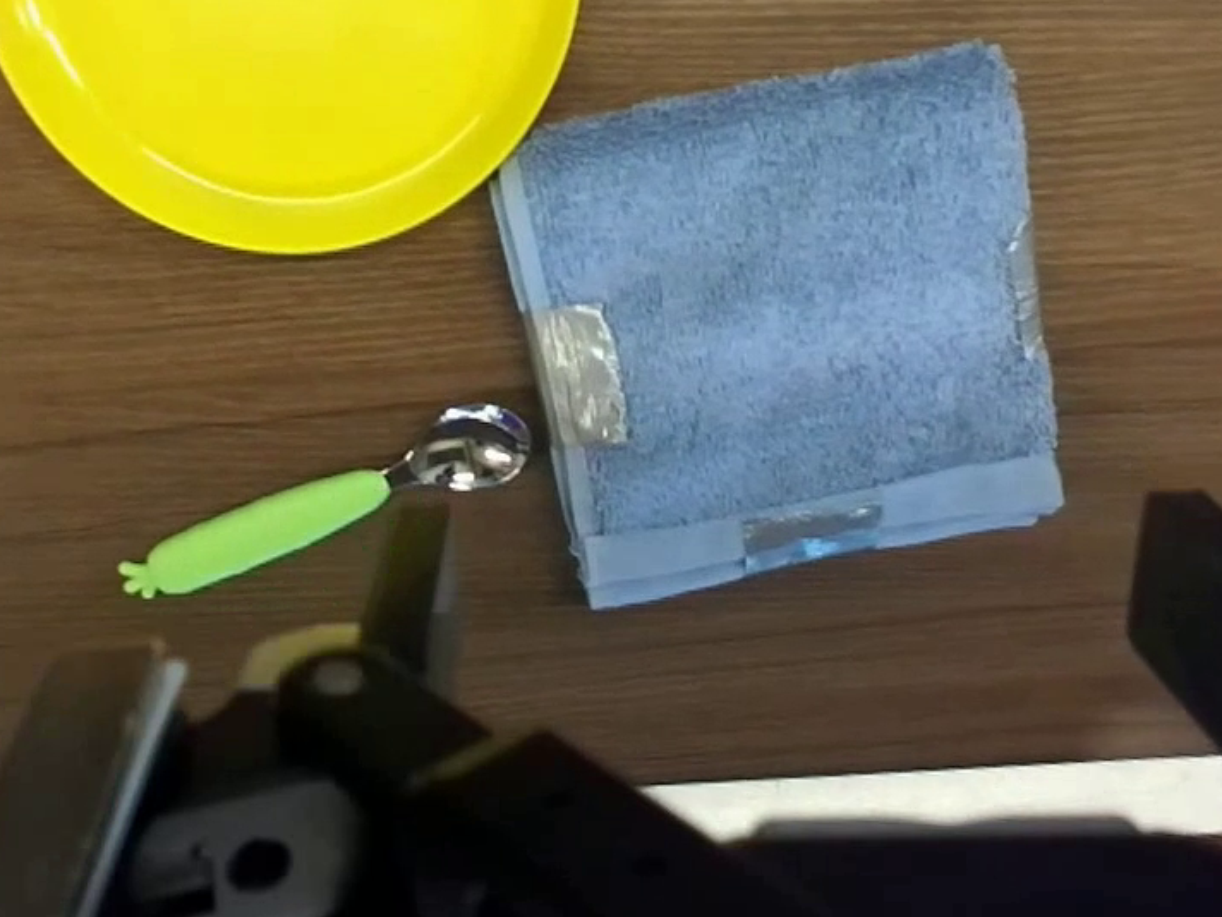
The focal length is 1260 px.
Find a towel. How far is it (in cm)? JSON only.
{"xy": [804, 256], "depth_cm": 42.7}
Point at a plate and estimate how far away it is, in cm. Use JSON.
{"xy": [275, 19], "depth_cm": 41.0}
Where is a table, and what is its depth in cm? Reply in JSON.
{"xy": [1185, 292], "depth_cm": 45.7}
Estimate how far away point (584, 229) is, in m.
0.42
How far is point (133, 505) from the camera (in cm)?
45.9
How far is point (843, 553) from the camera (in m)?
0.48
